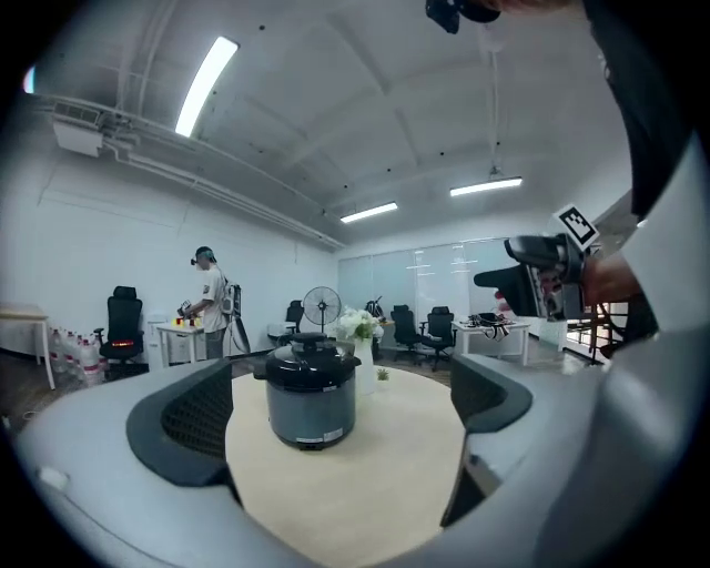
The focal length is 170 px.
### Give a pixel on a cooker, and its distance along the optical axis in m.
(313, 399), 0.3m

